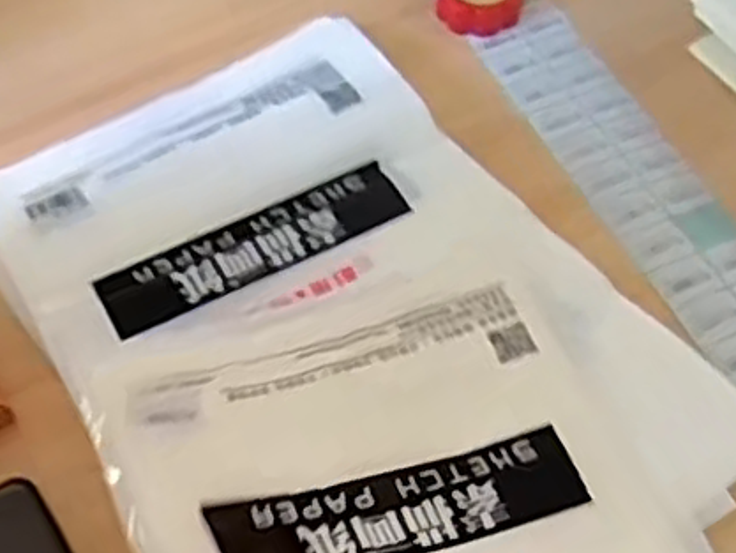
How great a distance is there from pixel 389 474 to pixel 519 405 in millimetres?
89

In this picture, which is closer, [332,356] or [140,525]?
[140,525]

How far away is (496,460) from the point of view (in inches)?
22.59

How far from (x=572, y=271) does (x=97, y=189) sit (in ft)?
1.020

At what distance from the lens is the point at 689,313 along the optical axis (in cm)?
65.6

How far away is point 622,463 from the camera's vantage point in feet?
1.879

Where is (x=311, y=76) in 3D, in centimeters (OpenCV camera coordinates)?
(-4.0, -13.8, 74.5)

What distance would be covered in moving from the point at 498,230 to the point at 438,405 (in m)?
0.133

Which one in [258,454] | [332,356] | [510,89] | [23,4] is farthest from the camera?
[23,4]

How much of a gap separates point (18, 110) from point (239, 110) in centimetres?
19.8

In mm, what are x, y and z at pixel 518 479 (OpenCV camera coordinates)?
(81, 110, 564)

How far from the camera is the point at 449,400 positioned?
598 millimetres

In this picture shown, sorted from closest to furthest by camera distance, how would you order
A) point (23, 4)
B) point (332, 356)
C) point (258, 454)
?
point (258, 454), point (332, 356), point (23, 4)

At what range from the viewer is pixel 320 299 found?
2.124 feet

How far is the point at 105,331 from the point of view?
0.632 m

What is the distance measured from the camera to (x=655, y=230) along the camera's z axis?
0.697 metres

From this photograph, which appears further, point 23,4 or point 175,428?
point 23,4

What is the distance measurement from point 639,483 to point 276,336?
22.5 cm

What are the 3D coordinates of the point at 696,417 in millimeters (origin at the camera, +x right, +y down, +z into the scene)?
(182, 79, 584)

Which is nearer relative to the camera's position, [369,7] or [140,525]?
[140,525]

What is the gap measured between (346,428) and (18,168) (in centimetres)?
32.0

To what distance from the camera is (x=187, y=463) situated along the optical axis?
537 millimetres

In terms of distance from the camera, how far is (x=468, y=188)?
0.694 meters
